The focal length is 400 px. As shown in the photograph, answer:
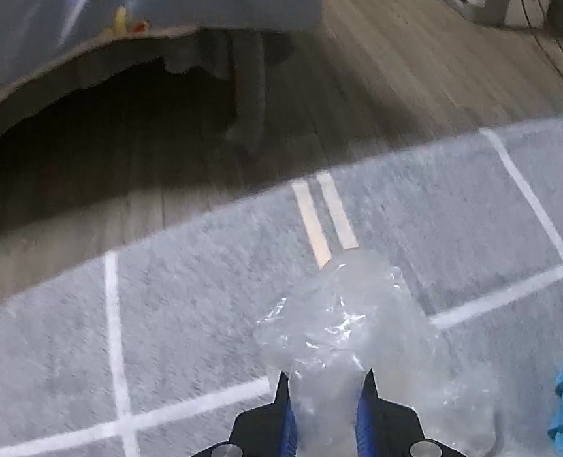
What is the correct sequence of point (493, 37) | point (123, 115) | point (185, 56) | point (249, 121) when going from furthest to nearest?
point (493, 37), point (123, 115), point (249, 121), point (185, 56)

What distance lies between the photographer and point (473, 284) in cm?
18.2

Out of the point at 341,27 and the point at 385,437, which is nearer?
the point at 385,437

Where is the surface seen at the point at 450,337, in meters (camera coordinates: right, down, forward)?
(0.078, 0.050, 0.169)

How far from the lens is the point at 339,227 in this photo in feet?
0.690

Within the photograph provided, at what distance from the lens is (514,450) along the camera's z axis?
13.4 centimetres

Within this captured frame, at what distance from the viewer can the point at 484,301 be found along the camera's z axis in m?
0.177

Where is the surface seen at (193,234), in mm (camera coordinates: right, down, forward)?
(-49, 3, 218)

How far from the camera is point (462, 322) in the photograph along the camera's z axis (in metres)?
0.173

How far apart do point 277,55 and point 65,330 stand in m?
0.556

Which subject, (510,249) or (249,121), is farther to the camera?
(249,121)

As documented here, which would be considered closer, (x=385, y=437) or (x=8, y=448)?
(x=385, y=437)

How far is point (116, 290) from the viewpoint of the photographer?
20.5cm

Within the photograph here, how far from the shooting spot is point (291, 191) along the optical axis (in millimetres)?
226

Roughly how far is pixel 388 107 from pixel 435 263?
483mm

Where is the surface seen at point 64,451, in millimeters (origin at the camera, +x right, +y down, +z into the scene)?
(-113, 105, 157)

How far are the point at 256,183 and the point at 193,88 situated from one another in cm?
28.5

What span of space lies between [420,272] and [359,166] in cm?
7.5

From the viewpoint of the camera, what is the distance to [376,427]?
0.269ft

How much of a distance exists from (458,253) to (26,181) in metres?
0.718

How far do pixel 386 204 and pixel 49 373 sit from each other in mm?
207

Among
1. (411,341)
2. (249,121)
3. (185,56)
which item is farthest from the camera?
(249,121)

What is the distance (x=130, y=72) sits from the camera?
0.777 metres
